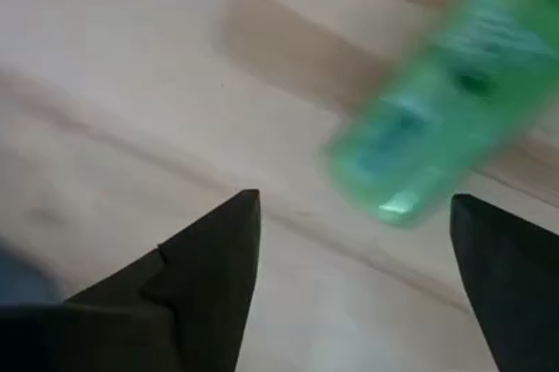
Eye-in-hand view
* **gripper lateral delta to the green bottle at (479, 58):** Right 3.0 centimetres
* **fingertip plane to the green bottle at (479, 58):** 1.3 centimetres
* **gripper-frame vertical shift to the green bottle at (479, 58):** Up 3.4 centimetres
